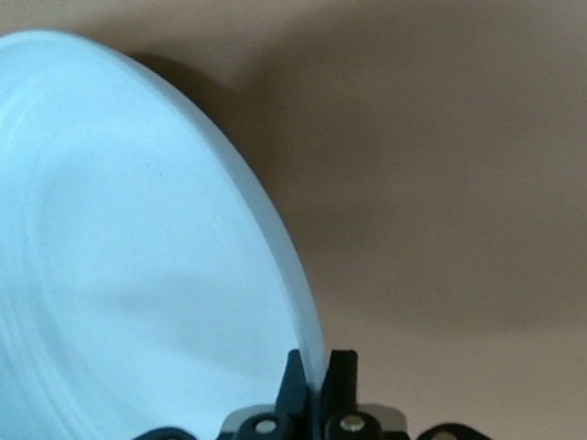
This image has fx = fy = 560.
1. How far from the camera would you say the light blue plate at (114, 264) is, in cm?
It's roughly 22.7 cm from the lens.
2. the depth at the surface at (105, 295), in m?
It's roughly 0.236 m from the lens.
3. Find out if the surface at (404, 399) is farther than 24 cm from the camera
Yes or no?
yes
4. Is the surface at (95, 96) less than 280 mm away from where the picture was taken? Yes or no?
yes
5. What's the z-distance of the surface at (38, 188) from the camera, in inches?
Close to 9.0 in.
